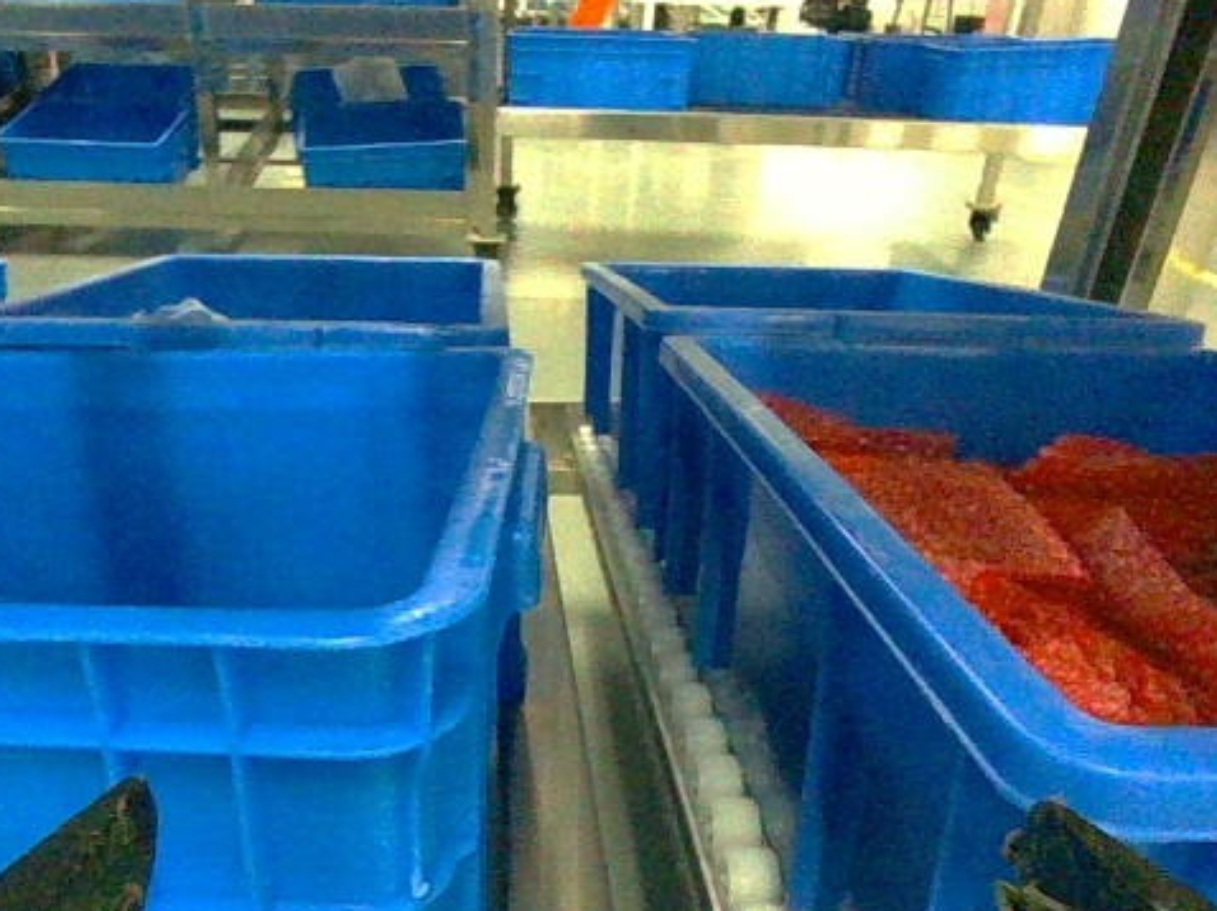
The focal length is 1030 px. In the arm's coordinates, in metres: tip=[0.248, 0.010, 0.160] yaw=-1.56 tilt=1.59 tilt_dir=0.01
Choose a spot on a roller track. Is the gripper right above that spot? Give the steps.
Roller track: pixel (734, 841)
Where the gripper would land: below the image
Offset right in the image ≈ 0.102 m
Offset up in the image ≈ 0.251 m
Image right, in the arm's axes = (cos(yaw), sin(yaw)) = (cos(-1.56), sin(-1.56)) = (0.011, -1.000)
Image up, in the arm's axes = (-sin(yaw), cos(yaw)) = (1.000, 0.011)
Move = offset right × image right + offset up × image up = 0.102 × (0.011, -1.000) + 0.251 × (1.000, 0.011) = (0.252, -0.099) m
New position = tip + move = (0.248, 0.010) + (0.252, -0.099) = (0.500, -0.089) m
Length of the move = √(0.252² + (-0.099)²) = 0.271 m
Lined up (within 0.02 m)? 0.271 ≥ 0.02, so no
